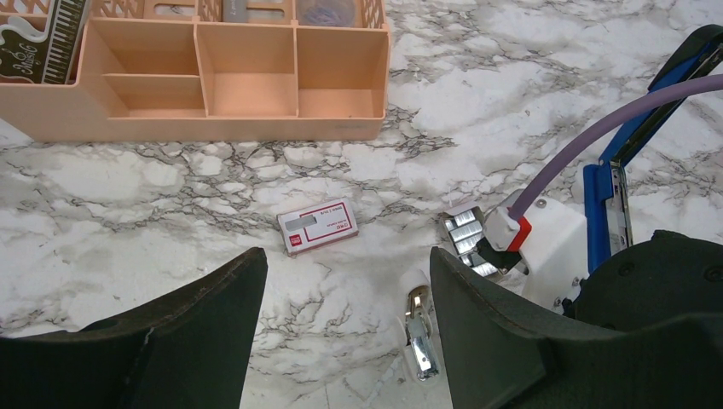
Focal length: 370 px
The z-distance from the camera to the spot at (65, 112) is 30 cm.
The distance between the camera and the spot at (155, 290) comes out to 32 cm.
Looking through the camera, the spot at (119, 187) is about 34 cm away.
The distance between the camera and the spot at (339, 256) comes out to 35 cm.
Looking through the camera, the spot at (55, 300) is about 30 cm away.
The depth of the spot at (77, 299) is 31 cm.
The spot at (406, 154) appears at a camera distance of 39 cm.
The direct distance between the spot at (65, 112) and the spot at (155, 290) works out to 16 cm.
